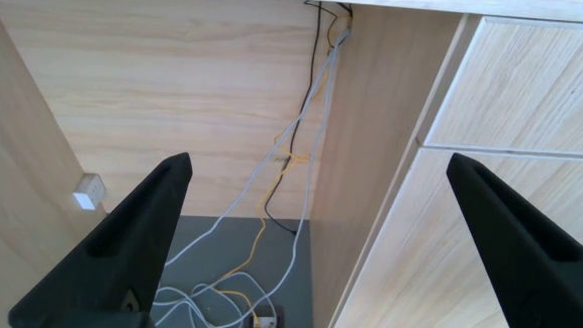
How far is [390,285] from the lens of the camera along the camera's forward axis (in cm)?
53.0

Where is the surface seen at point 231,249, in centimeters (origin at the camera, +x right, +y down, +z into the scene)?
(-19.2, 28.2, 110.4)

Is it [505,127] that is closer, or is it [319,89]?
[505,127]

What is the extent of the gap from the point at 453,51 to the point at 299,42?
527mm

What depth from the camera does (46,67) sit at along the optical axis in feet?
2.691

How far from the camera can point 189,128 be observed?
36.74 inches

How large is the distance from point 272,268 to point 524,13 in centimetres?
96.4

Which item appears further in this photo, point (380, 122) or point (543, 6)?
point (380, 122)

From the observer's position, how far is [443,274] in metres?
0.501

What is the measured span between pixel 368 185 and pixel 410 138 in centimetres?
15.7

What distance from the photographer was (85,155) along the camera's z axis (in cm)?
100.9

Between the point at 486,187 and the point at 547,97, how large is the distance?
0.247 metres

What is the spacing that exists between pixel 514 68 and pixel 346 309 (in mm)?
490

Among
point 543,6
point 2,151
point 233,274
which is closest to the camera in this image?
point 543,6

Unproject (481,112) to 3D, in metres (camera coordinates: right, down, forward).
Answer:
(0.164, -0.044, 0.294)

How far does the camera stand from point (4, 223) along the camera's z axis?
0.769m

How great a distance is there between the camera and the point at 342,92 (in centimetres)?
73.6

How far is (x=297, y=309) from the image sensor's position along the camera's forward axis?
3.261 feet

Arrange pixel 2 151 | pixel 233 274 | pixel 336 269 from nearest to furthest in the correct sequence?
pixel 336 269 < pixel 2 151 < pixel 233 274

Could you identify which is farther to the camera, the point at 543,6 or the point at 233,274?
the point at 233,274

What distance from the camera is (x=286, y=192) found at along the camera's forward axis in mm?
1089

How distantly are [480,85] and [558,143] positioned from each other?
116 mm

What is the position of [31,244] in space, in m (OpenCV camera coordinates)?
(-0.635, 0.199, 0.846)
